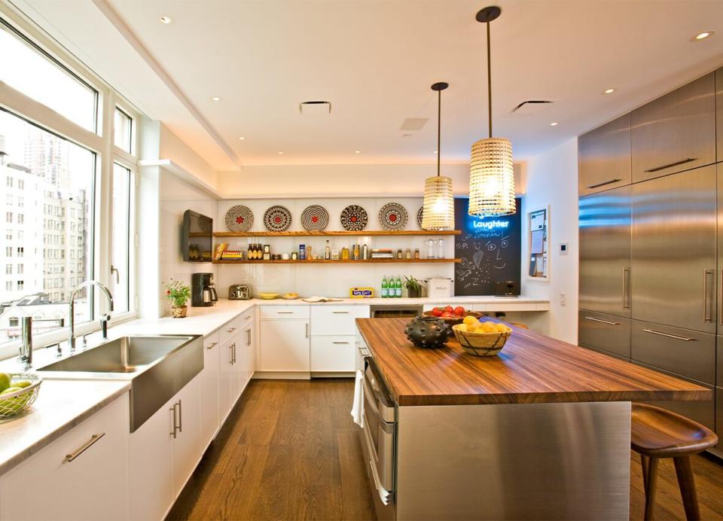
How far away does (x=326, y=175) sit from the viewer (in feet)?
16.1

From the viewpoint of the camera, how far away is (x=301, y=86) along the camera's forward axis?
8.91 ft

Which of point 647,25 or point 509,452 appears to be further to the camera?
point 647,25

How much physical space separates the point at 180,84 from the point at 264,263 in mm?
2523

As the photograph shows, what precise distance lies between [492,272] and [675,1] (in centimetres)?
352

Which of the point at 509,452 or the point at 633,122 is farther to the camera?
the point at 633,122

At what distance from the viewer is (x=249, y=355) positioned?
3.86 metres

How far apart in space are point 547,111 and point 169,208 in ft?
11.8

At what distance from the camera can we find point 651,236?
9.63ft

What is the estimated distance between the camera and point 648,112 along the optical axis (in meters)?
2.97

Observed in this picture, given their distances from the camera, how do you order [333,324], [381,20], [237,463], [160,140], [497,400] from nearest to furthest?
[497,400] < [381,20] < [237,463] < [160,140] < [333,324]

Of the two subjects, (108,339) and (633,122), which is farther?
(633,122)

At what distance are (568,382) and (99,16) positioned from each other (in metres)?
2.81

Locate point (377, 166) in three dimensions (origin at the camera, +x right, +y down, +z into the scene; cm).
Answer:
(23, -131, 493)

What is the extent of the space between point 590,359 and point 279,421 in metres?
2.46

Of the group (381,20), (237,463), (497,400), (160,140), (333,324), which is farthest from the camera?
(333,324)

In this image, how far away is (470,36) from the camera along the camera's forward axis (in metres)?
2.10

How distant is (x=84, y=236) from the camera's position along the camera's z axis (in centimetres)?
247

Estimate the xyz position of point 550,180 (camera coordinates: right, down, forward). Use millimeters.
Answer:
(2325, -985, 4332)

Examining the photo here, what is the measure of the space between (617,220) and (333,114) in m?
2.81

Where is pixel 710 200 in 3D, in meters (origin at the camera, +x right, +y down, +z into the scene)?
(2.45, -0.42, 2.48)

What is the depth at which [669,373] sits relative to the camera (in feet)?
8.99

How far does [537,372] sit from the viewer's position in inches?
62.9
